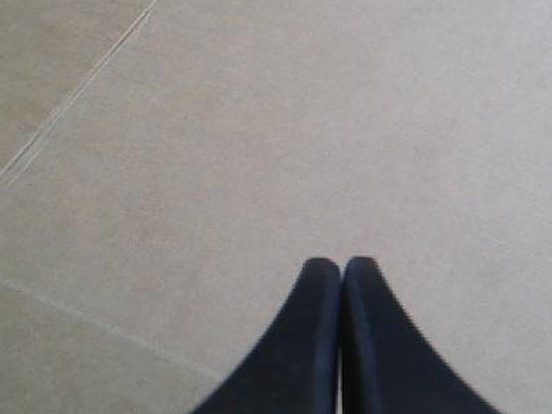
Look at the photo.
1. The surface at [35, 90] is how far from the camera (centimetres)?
32.4 cm
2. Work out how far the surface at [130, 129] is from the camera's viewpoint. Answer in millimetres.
310 mm
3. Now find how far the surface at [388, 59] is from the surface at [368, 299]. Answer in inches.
9.8 in
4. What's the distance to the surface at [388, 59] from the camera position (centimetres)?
33.0 cm
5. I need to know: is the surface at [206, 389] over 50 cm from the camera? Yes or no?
No
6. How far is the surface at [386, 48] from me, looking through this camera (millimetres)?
334 mm
